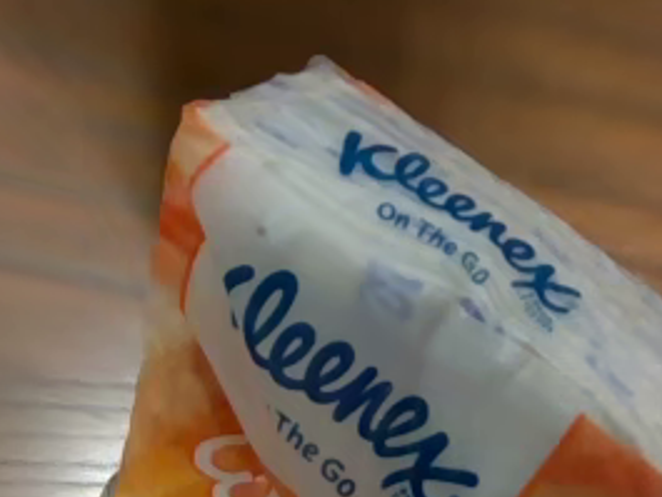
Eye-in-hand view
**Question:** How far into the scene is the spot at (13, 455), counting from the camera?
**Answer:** Roughly 6 inches.

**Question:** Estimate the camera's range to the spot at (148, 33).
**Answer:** About 6 inches from the camera.

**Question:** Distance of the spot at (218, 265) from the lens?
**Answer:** Roughly 3 inches.

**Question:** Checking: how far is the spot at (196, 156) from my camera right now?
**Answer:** Somewhere near 3 inches.

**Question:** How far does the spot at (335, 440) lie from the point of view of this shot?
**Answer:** Depth: 3 inches.

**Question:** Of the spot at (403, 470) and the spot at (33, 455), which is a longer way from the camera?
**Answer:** The more distant is the spot at (33, 455).

